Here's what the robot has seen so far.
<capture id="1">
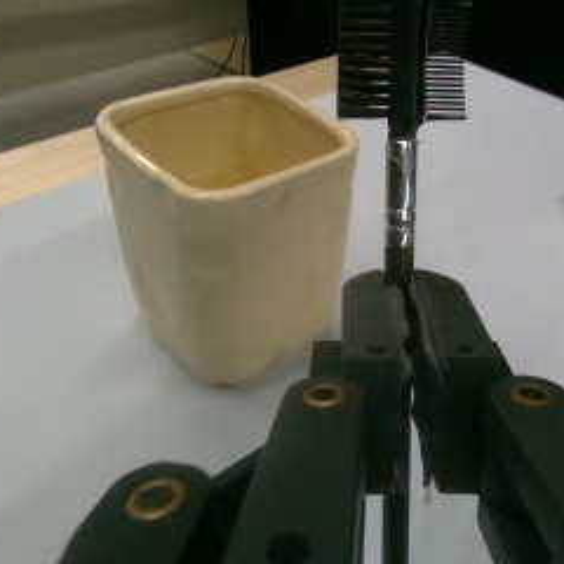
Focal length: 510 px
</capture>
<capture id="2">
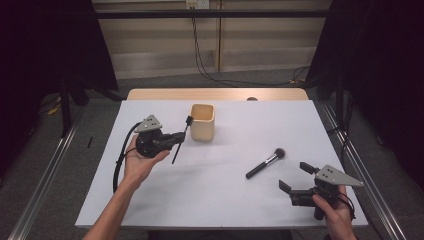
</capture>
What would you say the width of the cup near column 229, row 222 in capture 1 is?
About 0.099 m across.
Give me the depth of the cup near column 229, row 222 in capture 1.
That's 0.168 m.
